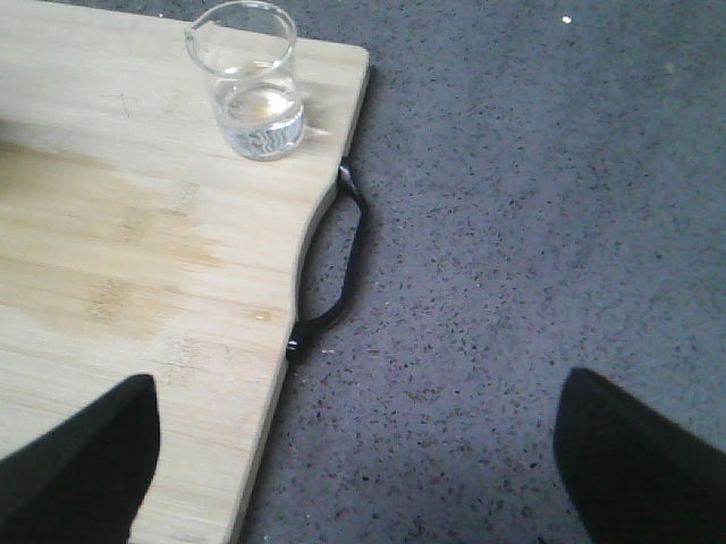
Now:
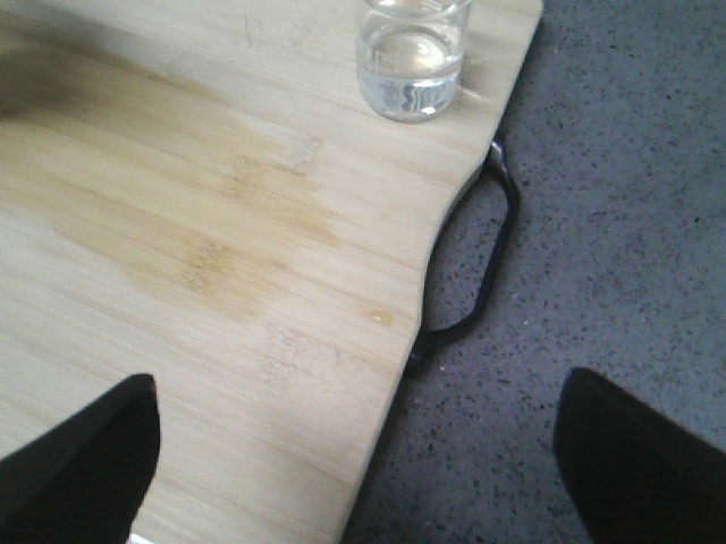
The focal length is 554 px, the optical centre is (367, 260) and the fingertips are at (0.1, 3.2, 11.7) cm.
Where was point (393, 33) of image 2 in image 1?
[245, 91]
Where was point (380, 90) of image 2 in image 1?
[239, 138]
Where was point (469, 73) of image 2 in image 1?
[315, 115]
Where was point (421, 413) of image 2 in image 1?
[308, 389]
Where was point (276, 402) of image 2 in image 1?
[178, 398]
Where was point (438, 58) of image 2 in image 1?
[282, 105]
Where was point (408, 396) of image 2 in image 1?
[297, 378]
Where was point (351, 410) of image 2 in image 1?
[242, 392]
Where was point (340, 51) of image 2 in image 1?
[206, 112]
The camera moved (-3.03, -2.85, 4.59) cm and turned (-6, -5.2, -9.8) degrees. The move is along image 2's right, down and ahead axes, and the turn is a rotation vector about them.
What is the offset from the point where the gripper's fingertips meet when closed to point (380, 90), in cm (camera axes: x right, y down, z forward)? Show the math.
In image 1: (239, 138)
Lens distortion: small
Corrected for the turn = (239, 138) rotated by (6, 5.2, 9.8) degrees = (316, 62)
Shift in x = 316 - 380 = -64 px
Pixels from centre = 316 - 367 = -51 px
Depth = (focal length × move right - pixels from centre × move ahead) / shift = (554 × (-3.03) - (-51) × 4.59) / (-64) = (-1678.62 - (-234.09)) / (-64) = -1444.53 / (-64) = 22.6 cm
Right of the camera = (x - centre x) × depth / focal length = (380 - 367) × 22.6 / 554 = 0.5 cm
Down from the camera = (y - centre y) × depth / focal length = (90 - 260) × 22.6 / 554 = -6.9 cm
From the fingertips = (right, down, depth) - fingertips = (0.5, -6.9, 22.6) - (0.1, 3.2, 11.7) = (0.4, -10.1, 10.9) cm
Between the fingers? no
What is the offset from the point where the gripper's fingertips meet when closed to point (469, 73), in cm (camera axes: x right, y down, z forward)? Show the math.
In image 1: (315, 115)
Lens distortion: small
Corrected for the turn = (315, 115) rotated by (6, 5.2, 9.8) degrees = (396, 49)
Shift in x = 396 - 469 = -73 px
Pixels from centre = 396 - 367 = 29 px
Depth = (focal length × move right - pixels from centre × move ahead) / shift = (554 × (-3.03) - 29 × 4.59) / (-73) = (-1678.62 - 133.11) / (-73) = -1811.73 / (-73) = 24.8 cm
Right of the camera = (x - centre x) × depth / focal length = (469 - 367) × 24.8 / 554 = 4.6 cm
Down from the camera = (y - centre y) × depth / focal length = (73 - 260) × 24.8 / 554 = -8.4 cm
From the fingertips = (right, down, depth) - fingertips = (4.6, -8.4, 24.8) - (0.1, 3.2, 11.7) = (4.5, -11.6, 13.1) cm
Between the fingers? no
